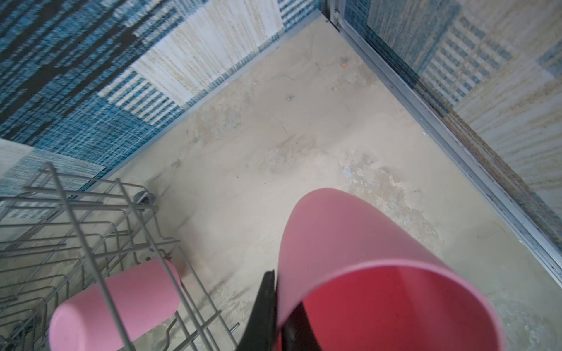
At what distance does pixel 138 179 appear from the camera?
39.3 centimetres

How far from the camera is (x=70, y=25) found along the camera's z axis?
24.1cm

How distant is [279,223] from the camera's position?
30.8cm

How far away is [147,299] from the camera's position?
0.23 metres

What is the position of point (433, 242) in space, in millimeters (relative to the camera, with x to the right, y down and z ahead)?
(202, 84, 256)

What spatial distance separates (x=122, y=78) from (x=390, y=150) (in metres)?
0.43

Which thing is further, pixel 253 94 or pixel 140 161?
pixel 140 161

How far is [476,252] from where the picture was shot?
0.799 ft

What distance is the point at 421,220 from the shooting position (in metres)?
0.26

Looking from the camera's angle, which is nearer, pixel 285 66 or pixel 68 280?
pixel 285 66

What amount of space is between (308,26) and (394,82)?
0.18 metres

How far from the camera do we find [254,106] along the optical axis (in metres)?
0.36

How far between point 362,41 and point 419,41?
125mm

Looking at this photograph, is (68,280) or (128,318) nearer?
(128,318)

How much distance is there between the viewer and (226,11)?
31.5 cm

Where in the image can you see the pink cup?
(349, 237)

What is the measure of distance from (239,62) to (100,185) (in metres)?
0.38

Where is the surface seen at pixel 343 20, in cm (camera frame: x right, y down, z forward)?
(12.9, -28.3, 39.0)
